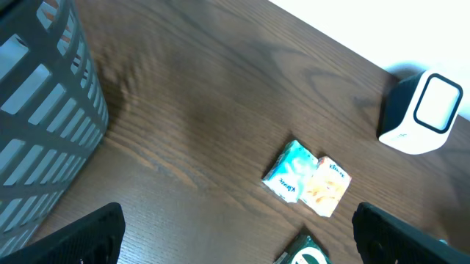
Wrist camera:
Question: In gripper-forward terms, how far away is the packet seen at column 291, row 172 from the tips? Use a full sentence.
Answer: The remaining forward travel before the fingers are even with the packet seen at column 291, row 172 is 8.0 in.

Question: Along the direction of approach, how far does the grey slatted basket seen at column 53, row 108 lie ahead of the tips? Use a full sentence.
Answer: The grey slatted basket lies ahead of the gripper tips, along the gripper axis, by 4.1 in.

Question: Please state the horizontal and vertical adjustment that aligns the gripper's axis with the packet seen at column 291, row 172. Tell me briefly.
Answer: Move 3.0 in to the right and 4.8 in down.

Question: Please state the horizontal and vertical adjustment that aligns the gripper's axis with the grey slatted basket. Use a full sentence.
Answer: Depth aside, aligning with the grey slatted basket needs a move of 5.6 in to the left and 0.3 in up.

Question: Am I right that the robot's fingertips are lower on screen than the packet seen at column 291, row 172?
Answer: Yes.

